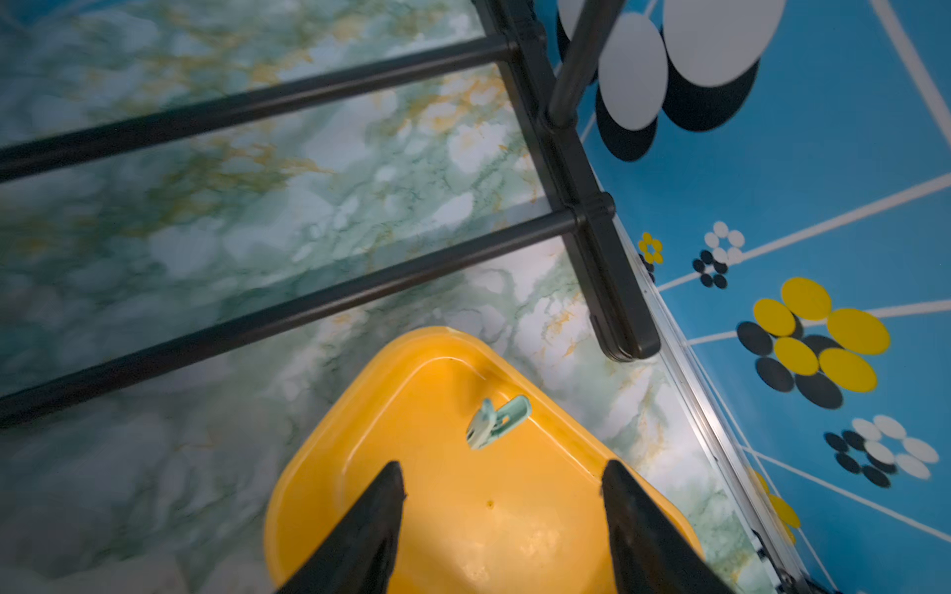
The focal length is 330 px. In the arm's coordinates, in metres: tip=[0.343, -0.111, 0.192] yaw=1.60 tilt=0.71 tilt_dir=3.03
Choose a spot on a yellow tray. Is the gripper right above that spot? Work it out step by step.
Yellow tray: at (494, 539)
Going straight down, the gripper lands at: (476, 416)
Offset right in the picture ≈ 0.015 m
Offset up in the picture ≈ -0.082 m
Picture right, in the arm's axes = (cos(yaw), sin(yaw)) = (cos(1.60), sin(1.60)) = (-0.029, 1.000)
Picture up, in the arm's axes = (-sin(yaw), cos(yaw)) = (-1.000, -0.029)
Move = offset right × picture right + offset up × picture up = 0.015 × (-0.029, 1.000) + (-0.082) × (-1.000, -0.029) = (0.082, 0.017) m
New position = tip + move = (0.343, -0.111) + (0.082, 0.017) = (0.425, -0.094) m
Distance to move = √(0.082² + 0.017²) = 0.084 m
Lined up (within 0.02 m)? 0.084 ≥ 0.02, so no
